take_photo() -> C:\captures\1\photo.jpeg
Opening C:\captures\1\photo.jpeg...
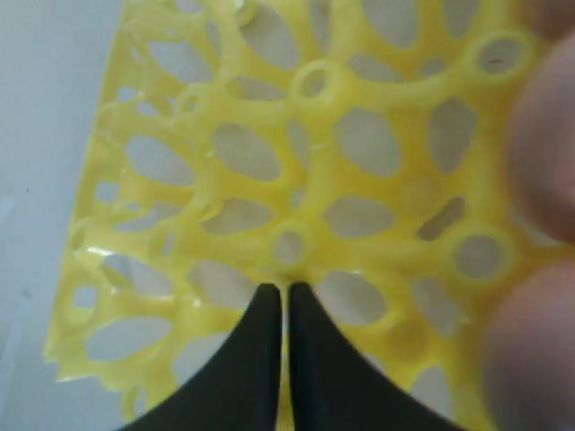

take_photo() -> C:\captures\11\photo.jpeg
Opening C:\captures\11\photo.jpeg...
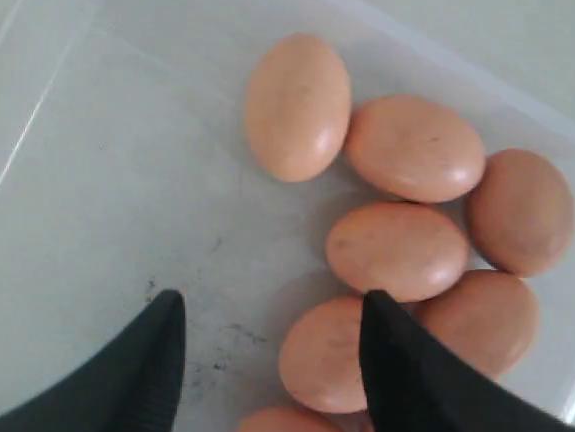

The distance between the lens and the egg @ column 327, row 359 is 193 millimetres.
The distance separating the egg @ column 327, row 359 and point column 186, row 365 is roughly 69 millimetres.
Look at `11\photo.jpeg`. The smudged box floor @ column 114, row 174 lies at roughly 215 millimetres from the camera.
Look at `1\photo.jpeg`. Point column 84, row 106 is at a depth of 289 millimetres.
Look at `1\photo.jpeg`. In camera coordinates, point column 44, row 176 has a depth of 293 millimetres.
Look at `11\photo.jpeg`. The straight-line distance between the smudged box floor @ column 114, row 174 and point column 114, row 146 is 12 millimetres.
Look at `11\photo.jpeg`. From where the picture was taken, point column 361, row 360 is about 125 millimetres away.
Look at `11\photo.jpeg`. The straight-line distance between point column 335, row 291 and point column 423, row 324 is 41 millimetres.
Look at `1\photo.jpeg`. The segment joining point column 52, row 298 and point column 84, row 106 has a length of 122 millimetres.
